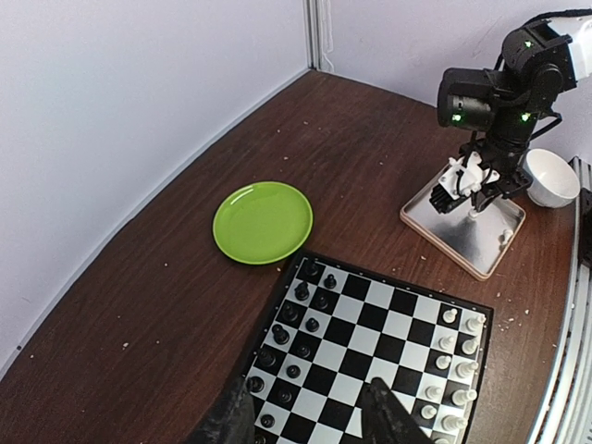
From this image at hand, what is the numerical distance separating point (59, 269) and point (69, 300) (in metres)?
0.061

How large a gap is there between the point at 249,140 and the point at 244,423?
0.585m

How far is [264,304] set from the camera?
40.3 centimetres

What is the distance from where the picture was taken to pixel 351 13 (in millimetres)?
633

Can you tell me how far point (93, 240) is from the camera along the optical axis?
48.0 cm

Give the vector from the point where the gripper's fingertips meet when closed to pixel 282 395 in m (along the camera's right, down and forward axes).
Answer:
(-0.026, 0.131, 0.224)

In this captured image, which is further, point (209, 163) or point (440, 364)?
point (209, 163)

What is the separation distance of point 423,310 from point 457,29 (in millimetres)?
581

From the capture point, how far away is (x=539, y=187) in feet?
1.358

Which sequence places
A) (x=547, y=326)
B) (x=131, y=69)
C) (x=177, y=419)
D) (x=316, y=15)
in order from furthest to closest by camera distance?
1. (x=316, y=15)
2. (x=131, y=69)
3. (x=547, y=326)
4. (x=177, y=419)

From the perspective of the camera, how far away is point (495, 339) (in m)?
0.346

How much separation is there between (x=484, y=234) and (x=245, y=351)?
1.284ft

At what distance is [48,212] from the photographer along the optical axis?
15.04 inches

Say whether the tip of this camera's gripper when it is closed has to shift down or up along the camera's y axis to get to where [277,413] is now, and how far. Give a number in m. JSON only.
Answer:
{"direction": "down", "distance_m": 0.150}

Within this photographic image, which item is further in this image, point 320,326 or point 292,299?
point 292,299

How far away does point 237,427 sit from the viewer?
65mm

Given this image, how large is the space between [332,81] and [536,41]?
55.1 cm

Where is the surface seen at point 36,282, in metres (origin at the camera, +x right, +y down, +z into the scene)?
(-0.462, 0.088, 0.396)

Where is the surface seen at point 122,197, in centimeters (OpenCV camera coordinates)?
(-33.2, -6.2, 50.2)

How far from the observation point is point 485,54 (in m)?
0.519

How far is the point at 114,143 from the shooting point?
1.455ft

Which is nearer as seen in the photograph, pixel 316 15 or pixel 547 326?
pixel 547 326

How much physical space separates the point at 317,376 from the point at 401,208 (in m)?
0.274

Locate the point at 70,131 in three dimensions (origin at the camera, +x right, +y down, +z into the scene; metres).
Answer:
(-0.356, -0.152, 0.366)

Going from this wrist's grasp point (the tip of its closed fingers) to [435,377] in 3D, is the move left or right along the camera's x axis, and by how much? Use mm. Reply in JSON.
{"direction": "right", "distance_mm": 151}

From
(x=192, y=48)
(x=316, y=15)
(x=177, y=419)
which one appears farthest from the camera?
(x=316, y=15)

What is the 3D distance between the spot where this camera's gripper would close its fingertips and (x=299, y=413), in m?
0.261
